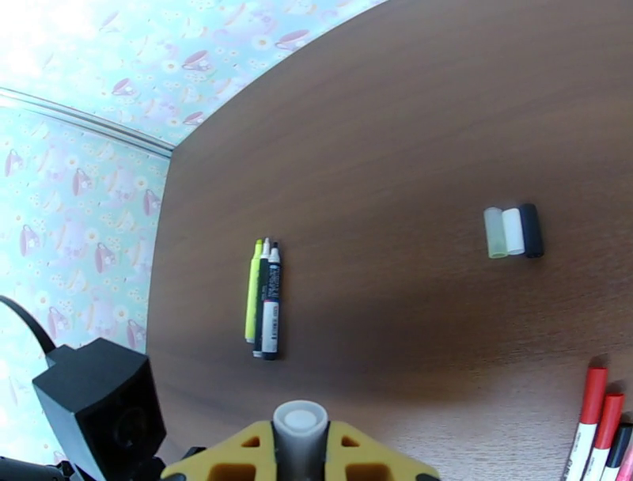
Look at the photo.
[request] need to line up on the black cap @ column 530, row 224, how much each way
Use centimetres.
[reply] right by 15.5, up by 2.0
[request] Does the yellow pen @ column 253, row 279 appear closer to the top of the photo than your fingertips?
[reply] Yes
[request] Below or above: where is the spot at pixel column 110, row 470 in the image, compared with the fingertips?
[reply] Below
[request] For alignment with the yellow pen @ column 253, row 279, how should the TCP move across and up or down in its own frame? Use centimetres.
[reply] left by 6.8, down by 11.2
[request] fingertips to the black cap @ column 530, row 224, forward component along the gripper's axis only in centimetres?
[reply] 12.9
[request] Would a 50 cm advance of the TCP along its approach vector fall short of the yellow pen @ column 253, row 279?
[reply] No
